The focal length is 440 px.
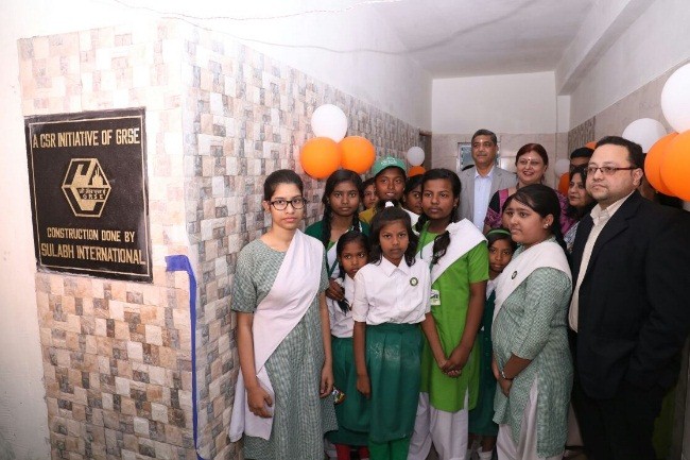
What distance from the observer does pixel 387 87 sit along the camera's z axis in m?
4.46

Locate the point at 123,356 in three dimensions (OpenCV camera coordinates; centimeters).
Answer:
(-94, 54, 186)

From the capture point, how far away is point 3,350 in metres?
2.17

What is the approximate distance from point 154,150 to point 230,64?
0.50m

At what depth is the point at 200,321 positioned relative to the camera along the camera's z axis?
1.72 metres

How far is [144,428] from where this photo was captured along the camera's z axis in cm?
186

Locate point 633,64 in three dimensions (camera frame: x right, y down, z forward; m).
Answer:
(2.10, -1.20, 3.19)

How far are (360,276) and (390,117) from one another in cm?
288

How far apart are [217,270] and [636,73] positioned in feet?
10.3

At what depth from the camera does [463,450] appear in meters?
2.19

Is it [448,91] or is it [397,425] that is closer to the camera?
[397,425]

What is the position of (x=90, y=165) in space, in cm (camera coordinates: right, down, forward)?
(-105, -27, 181)

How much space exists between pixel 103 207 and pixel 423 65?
206 inches

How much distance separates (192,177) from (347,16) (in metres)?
2.18

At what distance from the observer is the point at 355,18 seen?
11.1 ft

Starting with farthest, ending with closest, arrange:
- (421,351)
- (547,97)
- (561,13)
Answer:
1. (547,97)
2. (561,13)
3. (421,351)

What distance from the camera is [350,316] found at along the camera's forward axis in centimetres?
219

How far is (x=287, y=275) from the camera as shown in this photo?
6.04 feet

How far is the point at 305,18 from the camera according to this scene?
256 centimetres

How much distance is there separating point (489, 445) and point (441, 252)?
3.73ft

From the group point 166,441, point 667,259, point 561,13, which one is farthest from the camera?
point 561,13

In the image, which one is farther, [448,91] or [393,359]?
[448,91]

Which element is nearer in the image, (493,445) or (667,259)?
(667,259)
